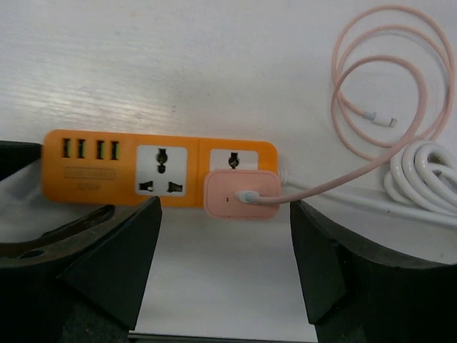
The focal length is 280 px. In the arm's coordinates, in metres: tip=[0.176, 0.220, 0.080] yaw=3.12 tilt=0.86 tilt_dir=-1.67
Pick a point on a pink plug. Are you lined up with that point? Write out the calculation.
Pink plug: at (224, 184)
Where the gripper would land if lowered straight down: (224, 204)
Gap right in the picture ≈ 0.001 m
Gap up in the picture ≈ 0.011 m
Picture right, in the arm's axes = (cos(yaw), sin(yaw)) = (cos(3.12), sin(3.12)) = (-1.000, 0.022)
Picture up, in the arm's axes = (-sin(yaw), cos(yaw)) = (-0.022, -1.000)
Move = gap right · picture right + gap up · picture up = 0.001 · (-1.000, 0.022) + 0.011 · (-0.022, -1.000) = (-0.001, -0.011) m
Goal = tip + move = (0.176, 0.220) + (-0.001, -0.011) = (0.175, 0.209) m
Distance to move = √((-0.001)² + (-0.011)²) = 0.011 m
Lined up (within 0.02 m)? 0.011 < 0.02, so yes
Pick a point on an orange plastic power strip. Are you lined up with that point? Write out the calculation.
Orange plastic power strip: at (89, 167)
Where the gripper would land if lowered straight down: (224, 204)
Gap right in the picture ≈ -0.087 m
Gap up in the picture ≈ 0.020 m
Picture right, in the arm's axes = (cos(yaw), sin(yaw)) = (cos(3.12), sin(3.12)) = (-1.000, 0.022)
Picture up, in the arm's axes = (-sin(yaw), cos(yaw)) = (-0.022, -1.000)
Move = gap right · picture right + gap up · picture up = -0.087 · (-1.000, 0.022) + 0.020 · (-0.022, -1.000) = (0.087, -0.022) m
Goal = tip + move = (0.176, 0.220) + (0.087, -0.022) = (0.263, 0.198) m
Distance to move = √(0.087² + (-0.022)²) = 0.090 m
Lined up (within 0.02 m)? 0.090 ≥ 0.02, so no
